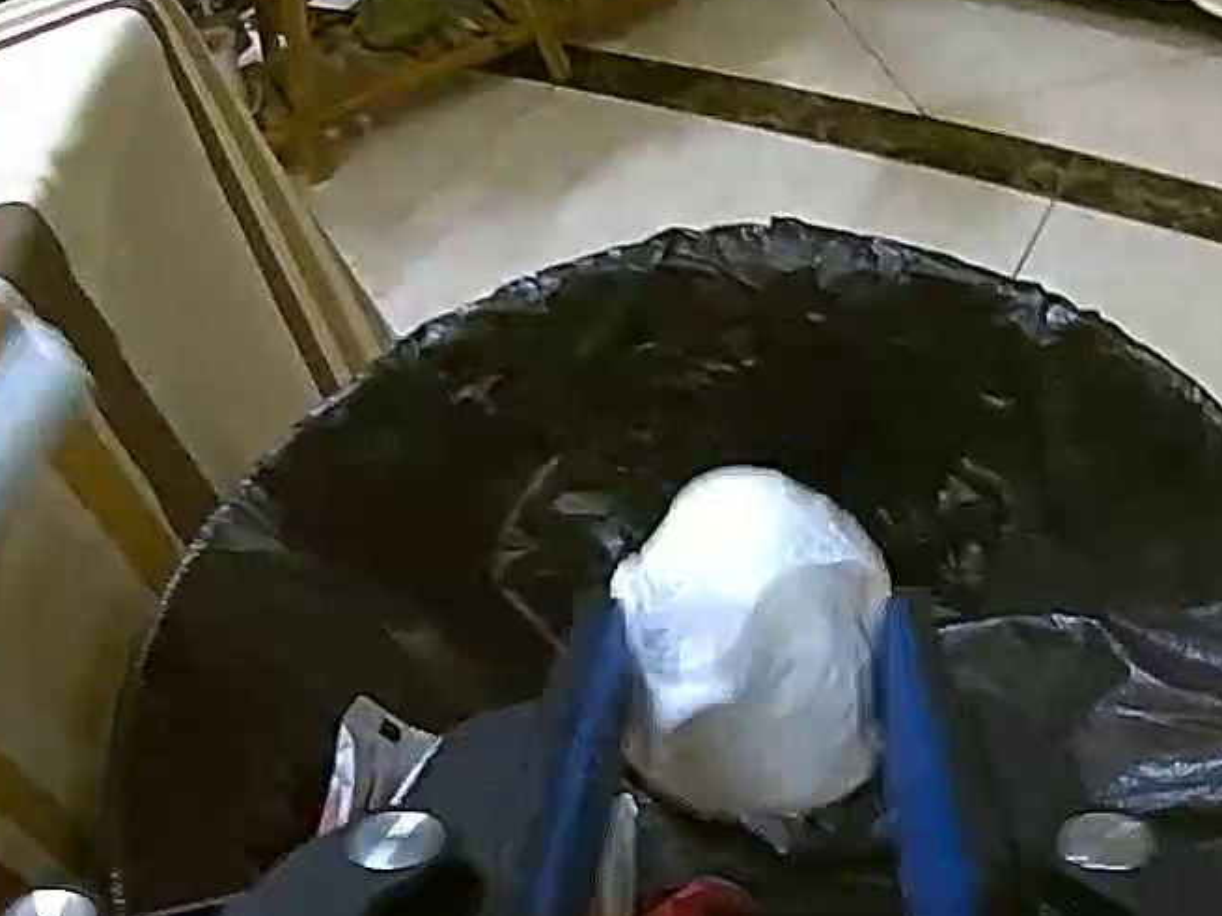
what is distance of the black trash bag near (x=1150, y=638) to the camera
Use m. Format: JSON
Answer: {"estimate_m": 0.235}
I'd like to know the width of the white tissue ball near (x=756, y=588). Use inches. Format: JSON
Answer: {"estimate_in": 1.0}
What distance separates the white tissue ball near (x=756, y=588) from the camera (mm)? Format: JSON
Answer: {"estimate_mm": 110}
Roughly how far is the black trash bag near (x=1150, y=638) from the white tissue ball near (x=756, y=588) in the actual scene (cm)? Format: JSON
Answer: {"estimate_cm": 15.6}
